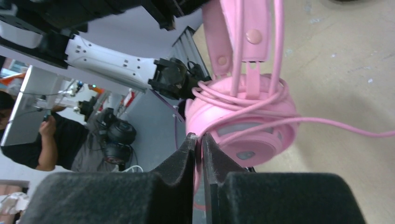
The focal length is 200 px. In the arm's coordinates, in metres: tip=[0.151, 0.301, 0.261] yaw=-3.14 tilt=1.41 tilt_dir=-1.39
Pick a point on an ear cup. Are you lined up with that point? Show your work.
Ear cup: pixel (242, 116)
Spot straight below the gripper: (234, 146)
Offset right in the image ≈ 0.021 m
Offset up in the image ≈ 0.017 m
Image right, in the arm's axes = (cos(yaw), sin(yaw)) = (cos(-3.14), sin(-3.14)) = (-1.000, -0.002)
Image up, in the arm's axes = (-sin(yaw), cos(yaw)) = (0.002, -1.000)
Move = offset right * image right + offset up * image up = 0.021 * (-1.000, -0.002) + 0.017 * (0.002, -1.000) = (-0.021, -0.017) m
New position = tip + move = (0.151, 0.301) + (-0.021, -0.017) = (0.130, 0.284) m
Length of the move = sqrt((-0.021)^2 + (-0.017)^2) = 0.027 m
Lined up (within 0.02 m)? 0.027 >= 0.02, so no
